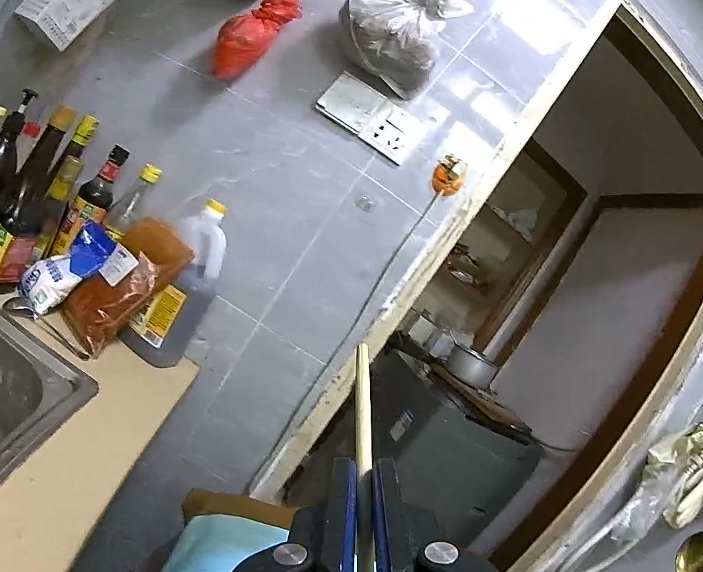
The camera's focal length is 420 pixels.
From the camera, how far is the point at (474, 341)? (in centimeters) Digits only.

202.4

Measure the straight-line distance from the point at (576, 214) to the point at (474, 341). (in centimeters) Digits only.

88.6

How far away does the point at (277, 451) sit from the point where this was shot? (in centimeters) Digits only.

72.3

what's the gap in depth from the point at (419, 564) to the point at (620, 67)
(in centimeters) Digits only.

109.8

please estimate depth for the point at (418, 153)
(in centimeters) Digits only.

68.0

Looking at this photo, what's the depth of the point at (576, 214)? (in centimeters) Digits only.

199.3

